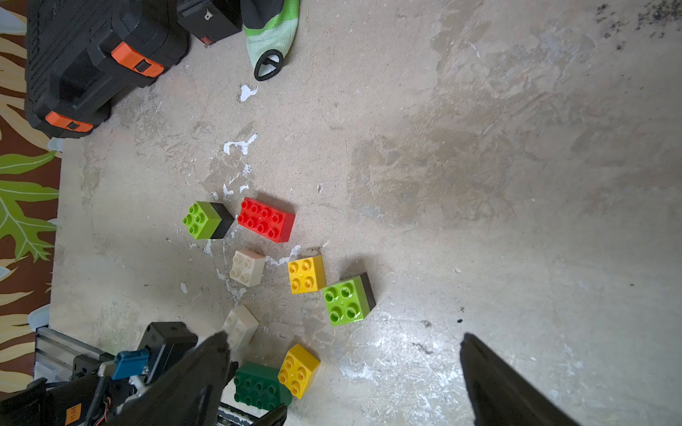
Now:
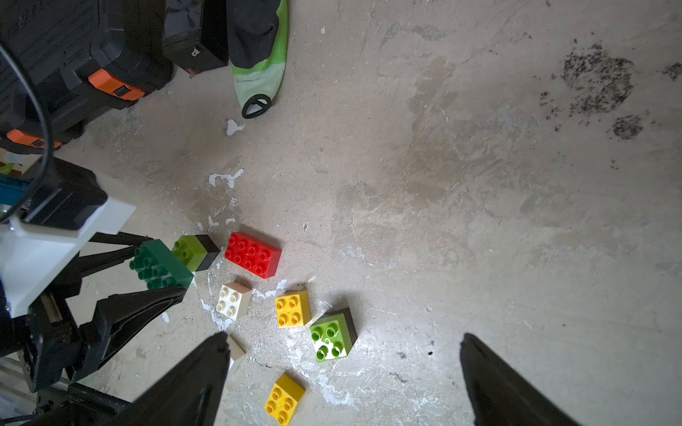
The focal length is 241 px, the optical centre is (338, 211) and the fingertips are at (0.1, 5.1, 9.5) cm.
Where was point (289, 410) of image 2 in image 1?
[302, 380]
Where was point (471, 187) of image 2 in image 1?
[508, 128]
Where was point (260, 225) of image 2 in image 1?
[273, 190]
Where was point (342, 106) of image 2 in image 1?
[358, 55]
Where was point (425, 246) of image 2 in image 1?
[453, 200]
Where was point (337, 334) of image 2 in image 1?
[353, 295]
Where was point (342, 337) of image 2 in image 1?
[358, 298]
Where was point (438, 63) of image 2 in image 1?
out of view
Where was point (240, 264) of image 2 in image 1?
[253, 229]
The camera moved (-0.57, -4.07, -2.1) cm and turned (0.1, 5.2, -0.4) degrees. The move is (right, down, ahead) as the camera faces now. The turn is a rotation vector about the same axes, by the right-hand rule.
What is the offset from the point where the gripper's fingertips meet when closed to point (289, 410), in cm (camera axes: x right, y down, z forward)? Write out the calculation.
In image 1: (302, 380)
Lens distortion: small, but non-square pixels can throw off triangulation
Depth ≈ 25.3 cm
Right of the camera ≈ -5.2 cm
Down from the camera ≈ 19.6 cm
Offset = (right, down, depth) - fingertips = (-5.2, 19.6, 25.3) - (0.1, 5.1, 9.5) = (-5.3, 14.5, 15.8) cm
Between the fingers? no
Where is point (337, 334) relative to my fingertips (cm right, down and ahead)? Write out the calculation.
In image 1: (353, 295)
Lens distortion: small, but non-square pixels can throw off triangulation
Depth ≈ 22.4 cm
Right of the camera ≈ -0.1 cm
Down from the camera ≈ 10.7 cm
Offset = (right, down, depth) - fingertips = (-0.1, 10.7, 22.4) - (0.1, 5.1, 9.5) = (-0.2, 5.6, 12.9) cm
Between the fingers? no
